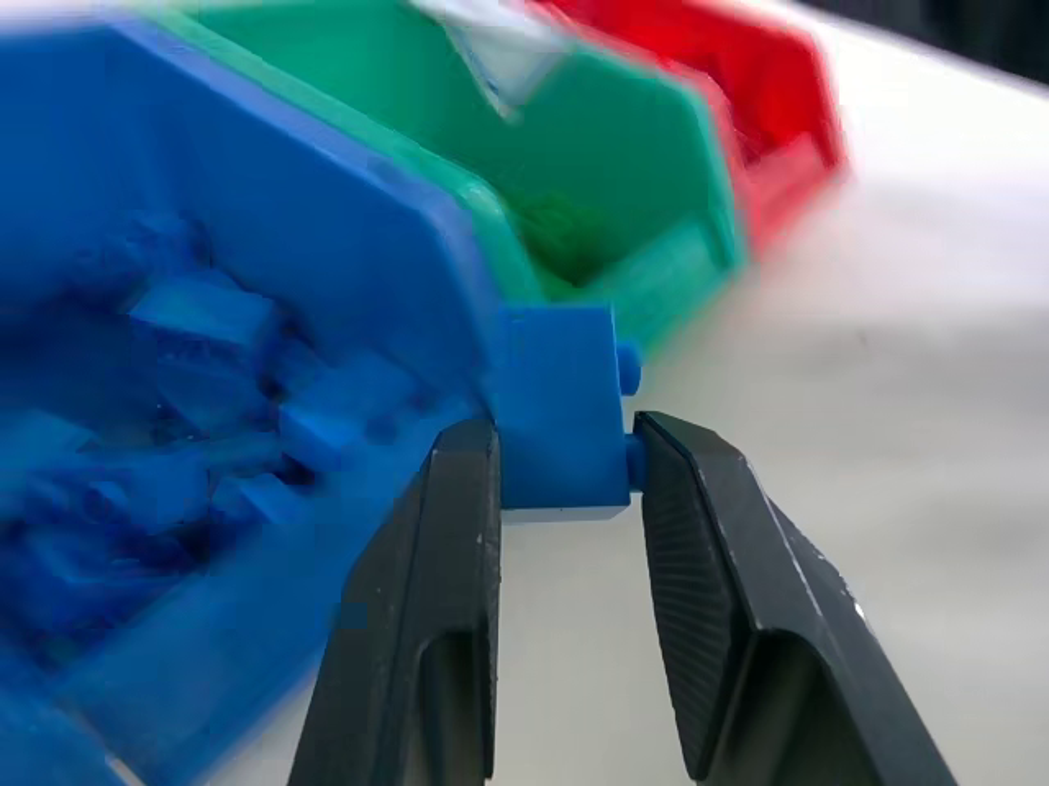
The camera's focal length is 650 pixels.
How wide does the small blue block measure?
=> Around 1.9 cm
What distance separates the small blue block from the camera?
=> Around 9.5 cm
